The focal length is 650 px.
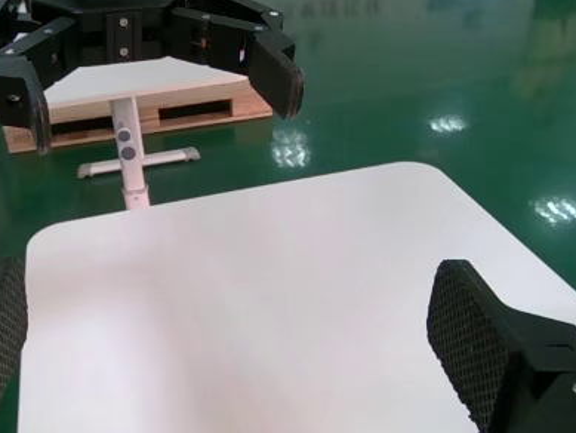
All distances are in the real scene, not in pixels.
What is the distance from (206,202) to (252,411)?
14.37 inches

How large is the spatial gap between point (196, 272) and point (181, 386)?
0.175m

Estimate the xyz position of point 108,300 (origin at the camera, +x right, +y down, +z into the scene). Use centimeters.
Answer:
(-19.6, 9.1, 68.3)

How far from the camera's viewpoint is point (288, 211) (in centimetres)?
86.1

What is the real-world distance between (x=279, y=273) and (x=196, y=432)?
0.798 ft

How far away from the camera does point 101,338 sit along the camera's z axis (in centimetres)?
63.2

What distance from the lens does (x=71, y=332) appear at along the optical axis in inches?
25.04

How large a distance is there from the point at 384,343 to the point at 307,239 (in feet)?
0.633

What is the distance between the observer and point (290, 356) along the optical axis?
0.633m

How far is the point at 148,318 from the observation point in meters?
0.664

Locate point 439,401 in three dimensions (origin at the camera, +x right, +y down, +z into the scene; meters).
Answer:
(0.133, 0.167, 0.601)

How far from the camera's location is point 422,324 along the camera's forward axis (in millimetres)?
687

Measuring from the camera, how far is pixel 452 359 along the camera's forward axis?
0.144 meters

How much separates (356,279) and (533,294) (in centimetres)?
18.7

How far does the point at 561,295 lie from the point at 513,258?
0.238 feet

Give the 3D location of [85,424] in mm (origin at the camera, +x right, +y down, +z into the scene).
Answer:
(-177, 182, 540)

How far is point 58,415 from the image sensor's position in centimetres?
54.5

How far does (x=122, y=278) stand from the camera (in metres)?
0.719
